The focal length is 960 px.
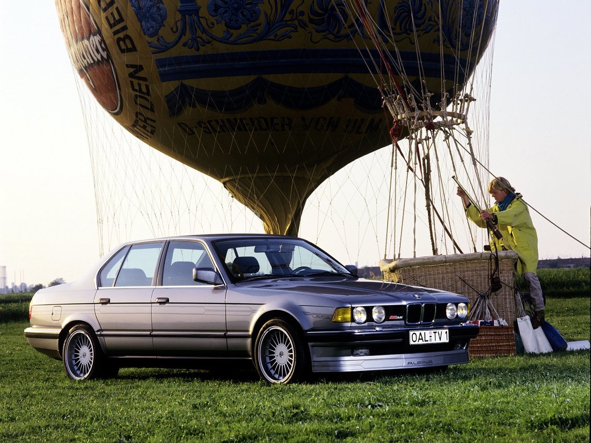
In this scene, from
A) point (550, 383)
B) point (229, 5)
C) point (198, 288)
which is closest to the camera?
point (550, 383)

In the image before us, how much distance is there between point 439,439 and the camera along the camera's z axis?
18.5 ft

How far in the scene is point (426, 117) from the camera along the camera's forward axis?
13.2 meters

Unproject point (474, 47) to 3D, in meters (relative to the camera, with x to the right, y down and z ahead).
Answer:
(3.71, -3.61, 19.98)

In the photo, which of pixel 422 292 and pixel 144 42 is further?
pixel 144 42

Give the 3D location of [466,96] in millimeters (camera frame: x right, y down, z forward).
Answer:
(2372, -1736, 13414)

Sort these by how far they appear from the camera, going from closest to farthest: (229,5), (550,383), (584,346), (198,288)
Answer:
(550,383)
(198,288)
(584,346)
(229,5)

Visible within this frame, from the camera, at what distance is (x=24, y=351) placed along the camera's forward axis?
1553 cm

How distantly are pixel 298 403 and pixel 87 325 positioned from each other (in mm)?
4210

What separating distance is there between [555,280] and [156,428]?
25038 millimetres

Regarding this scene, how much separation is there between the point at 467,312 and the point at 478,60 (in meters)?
12.1

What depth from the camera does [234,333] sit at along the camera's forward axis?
8961 mm

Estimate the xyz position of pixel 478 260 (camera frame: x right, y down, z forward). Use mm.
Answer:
(2184, 471, 11508)

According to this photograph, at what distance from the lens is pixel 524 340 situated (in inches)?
440

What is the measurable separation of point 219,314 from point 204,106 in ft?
37.1

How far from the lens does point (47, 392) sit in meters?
9.13

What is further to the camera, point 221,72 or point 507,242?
point 221,72

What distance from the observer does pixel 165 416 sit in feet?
22.7

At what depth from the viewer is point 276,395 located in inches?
299

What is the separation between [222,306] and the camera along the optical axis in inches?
360

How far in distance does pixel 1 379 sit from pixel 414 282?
4932 millimetres

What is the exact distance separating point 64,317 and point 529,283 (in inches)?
217

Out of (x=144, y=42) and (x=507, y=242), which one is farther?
(x=144, y=42)
